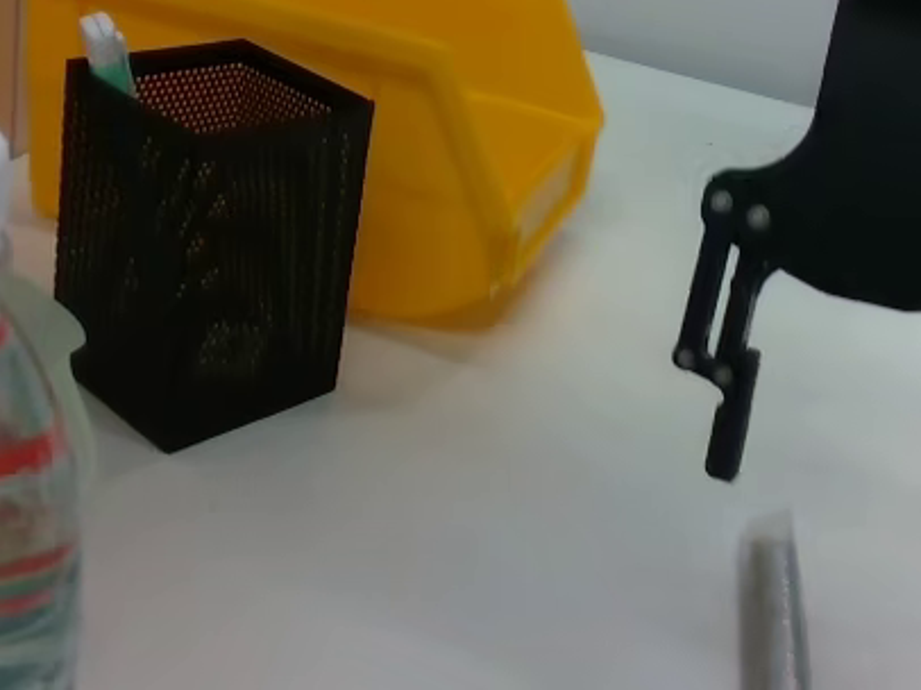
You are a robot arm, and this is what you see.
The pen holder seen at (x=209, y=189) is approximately 10 centimetres in width.
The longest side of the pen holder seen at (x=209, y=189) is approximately 14 centimetres.
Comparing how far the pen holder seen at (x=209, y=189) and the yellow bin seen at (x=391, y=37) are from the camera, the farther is the yellow bin.
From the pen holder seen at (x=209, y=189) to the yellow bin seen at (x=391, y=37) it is 10 centimetres.
